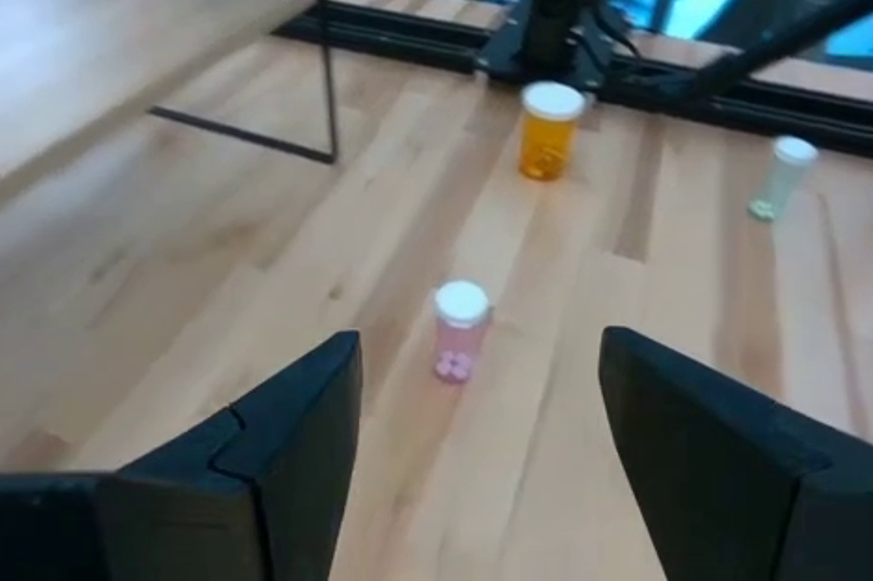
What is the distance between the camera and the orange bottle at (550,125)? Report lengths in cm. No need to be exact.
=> The orange bottle at (550,125) sits about 46 cm away.
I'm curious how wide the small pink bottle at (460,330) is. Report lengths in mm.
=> It measures about 26 mm.
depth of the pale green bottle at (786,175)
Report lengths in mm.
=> That's 443 mm.
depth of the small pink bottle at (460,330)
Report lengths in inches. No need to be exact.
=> Around 13 in.
